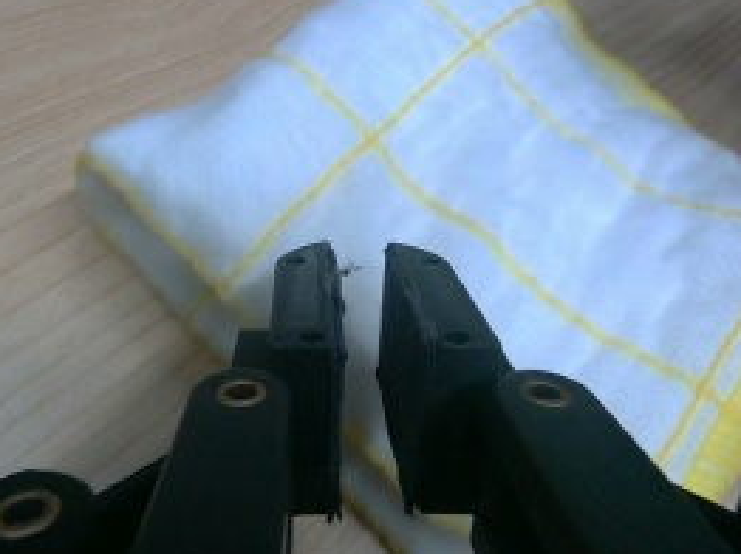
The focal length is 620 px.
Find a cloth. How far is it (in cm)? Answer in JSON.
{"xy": [434, 125], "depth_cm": 13.3}
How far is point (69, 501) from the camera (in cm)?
5.8
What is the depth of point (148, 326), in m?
0.13
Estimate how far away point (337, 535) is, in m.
0.11
